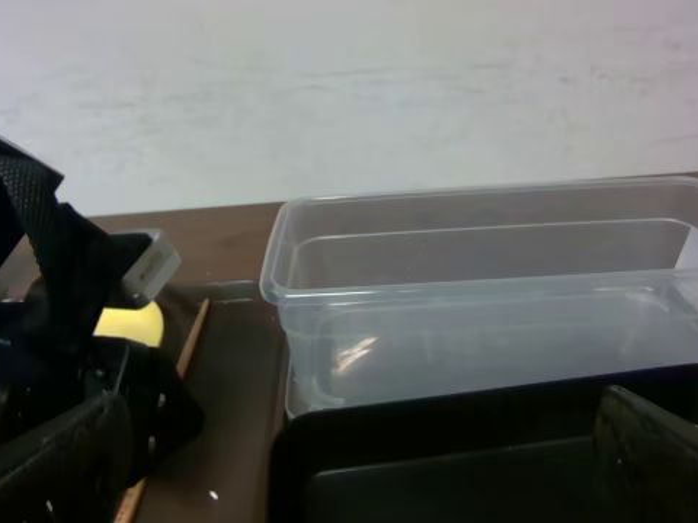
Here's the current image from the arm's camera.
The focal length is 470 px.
Prompt: What's the camera's distance to the spot at column 445, row 268?
[A] 38 centimeters
[B] 69 centimeters
[C] 125 centimeters
[D] 21 centimeters
Response: [A] 38 centimeters

Prompt: Give me the range from the camera to the spot at column 128, row 331.
[A] 38 centimeters
[B] 84 centimeters
Response: [A] 38 centimeters

Prompt: Determine whether the spot at column 592, row 456 or the spot at column 669, row 130 is closer to the camera.
[A] the spot at column 592, row 456
[B] the spot at column 669, row 130
Response: [A] the spot at column 592, row 456

Prompt: For the spot at column 66, row 443 and the spot at column 554, row 329, which is farther from the camera?
[A] the spot at column 554, row 329
[B] the spot at column 66, row 443
Response: [A] the spot at column 554, row 329

Prompt: What's the distance to the spot at column 217, row 170 from the camera position?
[A] 28 centimeters
[B] 59 centimeters
[C] 13 centimeters
[D] 6 centimeters
Response: [B] 59 centimeters

Prompt: The spot at column 66, row 443 to the spot at column 445, row 268, how far?
[A] 33 centimeters
[B] 51 centimeters
Response: [A] 33 centimeters

